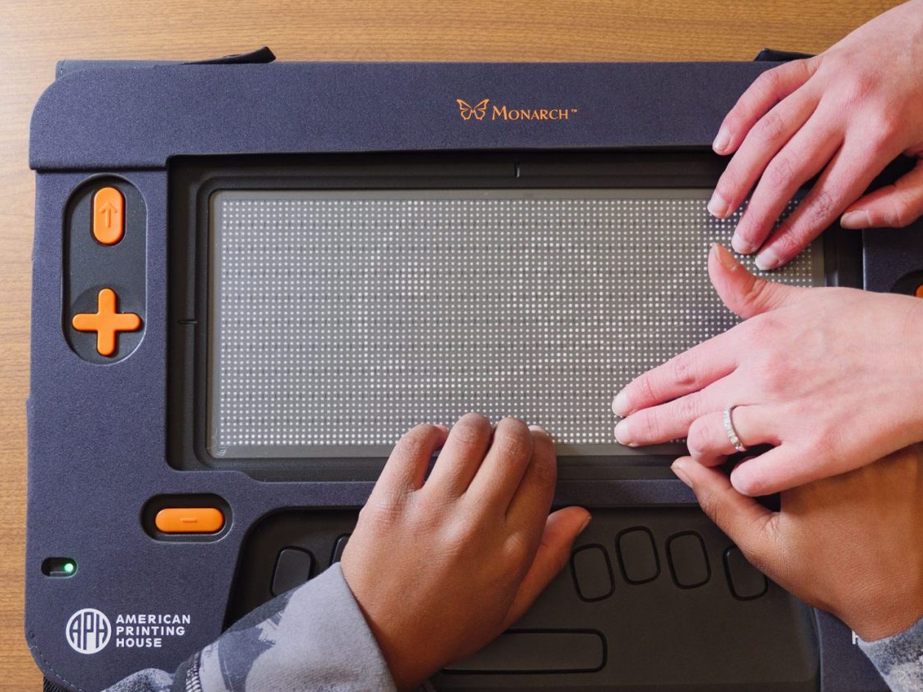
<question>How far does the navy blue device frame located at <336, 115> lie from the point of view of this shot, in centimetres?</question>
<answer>40.5</answer>
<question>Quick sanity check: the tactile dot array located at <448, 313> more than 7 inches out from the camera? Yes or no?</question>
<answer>Yes.</answer>
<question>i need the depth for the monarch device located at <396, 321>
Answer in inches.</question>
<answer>15.9</answer>
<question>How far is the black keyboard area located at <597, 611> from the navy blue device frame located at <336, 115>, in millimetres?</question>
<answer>217</answer>
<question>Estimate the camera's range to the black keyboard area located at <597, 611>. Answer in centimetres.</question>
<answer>39.3</answer>
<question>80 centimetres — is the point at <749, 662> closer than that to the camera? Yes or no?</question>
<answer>Yes.</answer>
